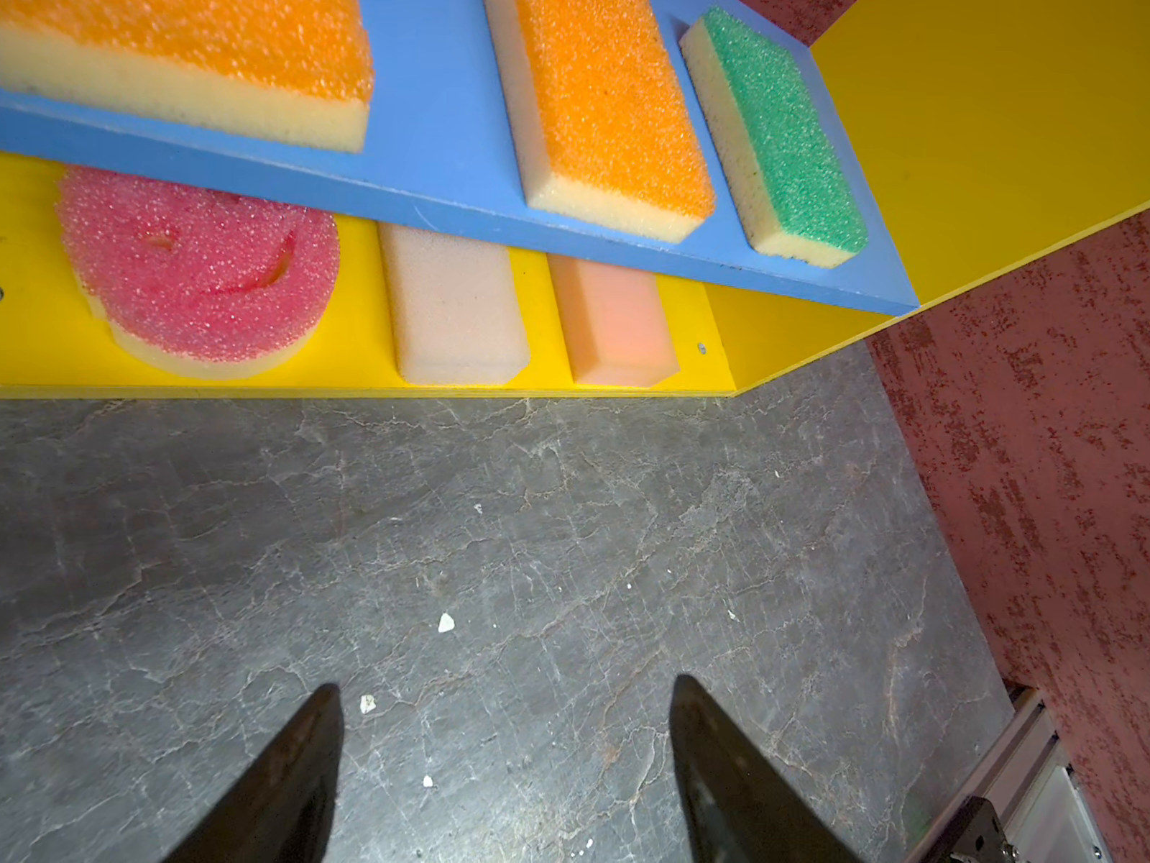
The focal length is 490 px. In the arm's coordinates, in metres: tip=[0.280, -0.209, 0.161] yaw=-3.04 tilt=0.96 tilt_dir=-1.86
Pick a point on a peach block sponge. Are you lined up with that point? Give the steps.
Peach block sponge: pixel (246, 67)
Spot straight below the gripper: (338, 675)
Gap right in the picture ≈ -0.066 m
Gap up in the picture ≈ 0.115 m
Picture right, in the arm's axes = (cos(yaw), sin(yaw)) = (cos(-3.04), sin(-3.04)) = (-0.995, -0.101)
Picture up, in the arm's axes = (-sin(yaw), cos(yaw)) = (0.101, -0.995)
Move = gap right · picture right + gap up · picture up = -0.066 · (-0.995, -0.101) + 0.115 · (0.101, -0.995) = (0.077, -0.108) m
Goal = tip + move = (0.280, -0.209) + (0.077, -0.108) = (0.357, -0.317) m
Distance to move = √(0.077² + (-0.108)²) = 0.133 m
Lined up (within 0.02 m)? 0.133 ≥ 0.02, so no
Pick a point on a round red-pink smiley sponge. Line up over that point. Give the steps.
Round red-pink smiley sponge: pixel (208, 271)
Spot straight below the gripper: (338, 675)
Gap right in the picture ≈ -0.079 m
Gap up in the picture ≈ 0.141 m
Picture right, in the arm's axes = (cos(yaw), sin(yaw)) = (cos(-3.04), sin(-3.04)) = (-0.995, -0.101)
Picture up, in the arm's axes = (-sin(yaw), cos(yaw)) = (0.101, -0.995)
Move = gap right · picture right + gap up · picture up = -0.079 · (-0.995, -0.101) + 0.141 · (0.101, -0.995) = (0.093, -0.132) m
Goal = tip + move = (0.280, -0.209) + (0.093, -0.132) = (0.373, -0.341) m
Distance to move = √(0.093² + (-0.132)²) = 0.161 m
Lined up already (within 0.02 m)? 0.161 ≥ 0.02, so no
